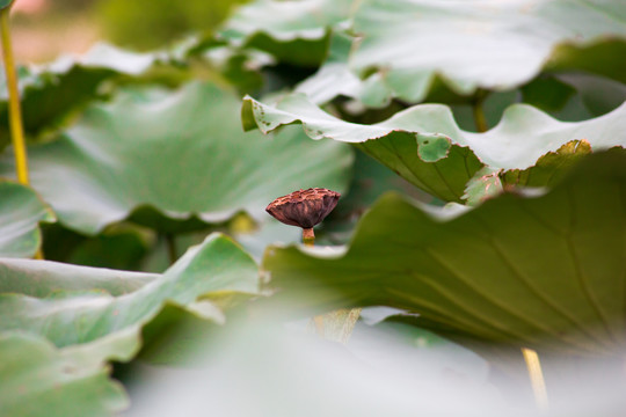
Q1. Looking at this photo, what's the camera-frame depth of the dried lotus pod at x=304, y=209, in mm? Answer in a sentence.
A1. The dried lotus pod at x=304, y=209 appears at a camera distance of 1236 millimeters.

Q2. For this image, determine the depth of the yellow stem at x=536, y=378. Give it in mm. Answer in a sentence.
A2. In camera coordinates, the yellow stem at x=536, y=378 has a depth of 1198 millimeters.

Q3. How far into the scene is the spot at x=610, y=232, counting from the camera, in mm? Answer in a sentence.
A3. The camera sees the spot at x=610, y=232 at a depth of 1037 millimeters.

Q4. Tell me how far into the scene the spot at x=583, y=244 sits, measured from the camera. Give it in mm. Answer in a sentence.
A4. In camera coordinates, the spot at x=583, y=244 has a depth of 1047 millimeters.

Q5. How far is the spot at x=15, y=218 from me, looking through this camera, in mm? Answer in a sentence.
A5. Along the camera's viewing axis, the spot at x=15, y=218 is 1650 millimeters out.

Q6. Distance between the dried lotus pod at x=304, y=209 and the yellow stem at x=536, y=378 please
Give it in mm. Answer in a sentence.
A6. The distance of the dried lotus pod at x=304, y=209 from the yellow stem at x=536, y=378 is about 332 millimeters.

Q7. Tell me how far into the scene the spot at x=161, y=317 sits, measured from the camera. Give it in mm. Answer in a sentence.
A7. The spot at x=161, y=317 has a depth from the camera of 1109 millimeters.

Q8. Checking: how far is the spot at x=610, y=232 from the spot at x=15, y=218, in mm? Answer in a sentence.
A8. A string stretched from the spot at x=610, y=232 to the spot at x=15, y=218 would measure 980 millimeters.

